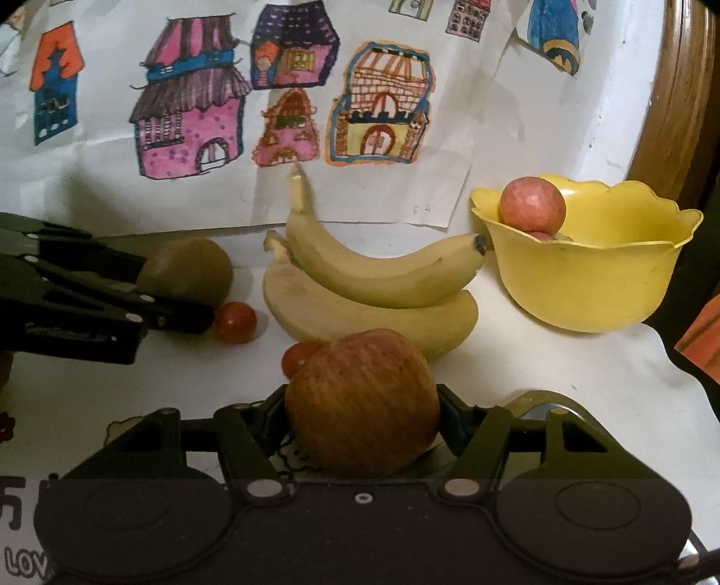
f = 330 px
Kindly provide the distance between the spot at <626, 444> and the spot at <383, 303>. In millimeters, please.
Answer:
About 213mm apart.
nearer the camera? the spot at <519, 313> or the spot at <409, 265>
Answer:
The spot at <409, 265> sits closer.
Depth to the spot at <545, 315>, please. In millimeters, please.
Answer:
It's roughly 246mm from the lens.
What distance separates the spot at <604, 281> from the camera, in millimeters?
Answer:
Around 184mm.
